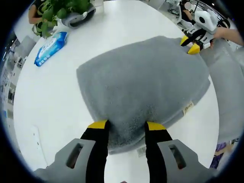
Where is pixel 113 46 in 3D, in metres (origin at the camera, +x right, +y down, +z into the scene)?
(-0.032, -0.113, 0.192)

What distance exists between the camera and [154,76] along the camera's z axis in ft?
0.462

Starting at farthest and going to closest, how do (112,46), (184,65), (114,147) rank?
(112,46) > (184,65) > (114,147)

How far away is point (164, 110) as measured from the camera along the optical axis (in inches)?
4.62

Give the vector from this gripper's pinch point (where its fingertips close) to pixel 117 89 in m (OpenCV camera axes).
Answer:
(-0.010, -0.050, 0.007)

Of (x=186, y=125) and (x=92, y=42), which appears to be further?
(x=92, y=42)

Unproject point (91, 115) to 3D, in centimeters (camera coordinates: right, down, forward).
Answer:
(-5.8, 4.6, 12.6)

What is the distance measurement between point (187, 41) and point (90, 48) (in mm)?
305

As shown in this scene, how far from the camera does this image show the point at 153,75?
0.463ft

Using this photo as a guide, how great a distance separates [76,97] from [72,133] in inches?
2.88

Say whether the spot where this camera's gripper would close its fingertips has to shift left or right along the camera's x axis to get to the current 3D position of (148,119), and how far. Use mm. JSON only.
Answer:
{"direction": "right", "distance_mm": 37}

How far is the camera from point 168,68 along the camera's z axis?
0.149m

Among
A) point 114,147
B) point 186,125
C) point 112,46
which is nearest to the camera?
point 114,147

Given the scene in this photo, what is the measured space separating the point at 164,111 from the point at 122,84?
8.4cm

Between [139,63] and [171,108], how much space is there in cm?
10.4

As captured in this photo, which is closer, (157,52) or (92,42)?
(157,52)

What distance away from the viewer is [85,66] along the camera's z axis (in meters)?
0.163

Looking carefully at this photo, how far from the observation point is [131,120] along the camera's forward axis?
11.2 centimetres

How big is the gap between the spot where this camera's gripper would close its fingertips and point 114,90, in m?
0.050

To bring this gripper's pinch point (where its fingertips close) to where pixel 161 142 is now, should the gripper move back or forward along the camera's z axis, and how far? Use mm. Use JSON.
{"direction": "back", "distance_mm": 67}

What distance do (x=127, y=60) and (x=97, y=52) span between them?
87mm

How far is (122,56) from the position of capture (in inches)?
6.44

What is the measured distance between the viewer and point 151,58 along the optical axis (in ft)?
0.517

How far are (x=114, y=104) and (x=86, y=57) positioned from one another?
0.147 meters

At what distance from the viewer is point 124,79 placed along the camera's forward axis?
0.137 meters

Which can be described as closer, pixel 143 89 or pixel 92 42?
pixel 143 89
